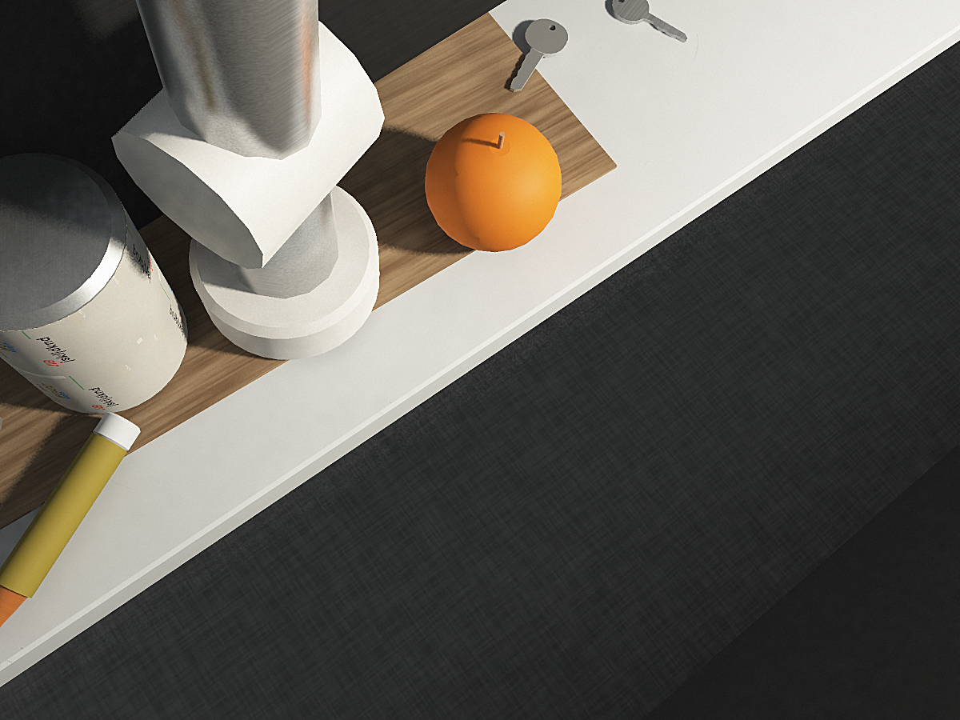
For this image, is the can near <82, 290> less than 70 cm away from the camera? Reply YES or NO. YES.
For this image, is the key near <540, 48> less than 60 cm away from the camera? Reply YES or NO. YES.
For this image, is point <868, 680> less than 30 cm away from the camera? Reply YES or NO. NO.
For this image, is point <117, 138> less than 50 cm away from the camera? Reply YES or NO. YES.
